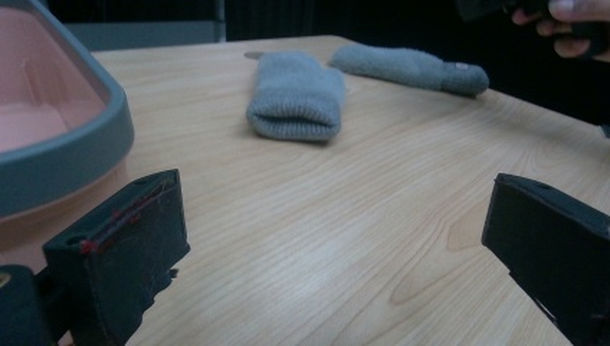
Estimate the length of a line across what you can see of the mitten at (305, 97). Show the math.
Physical size ≈ 8.0 cm
Opposite edges: (255, 90), (341, 103)
Size in pixels = √((341 − 255)² + (103 − 90)²) = 87 px
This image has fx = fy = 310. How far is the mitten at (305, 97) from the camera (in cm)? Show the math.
Depth = focal length × physical size / size in pixels = 310 × 8.0 / 87 = 28.5 cm
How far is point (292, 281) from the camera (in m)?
0.160
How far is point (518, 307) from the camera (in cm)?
16.2
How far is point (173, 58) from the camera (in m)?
0.437
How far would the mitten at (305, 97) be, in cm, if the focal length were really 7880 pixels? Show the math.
Depth = focal length × physical size / size in pixels = 7880 × 8.0 / 87 = 724.6 cm
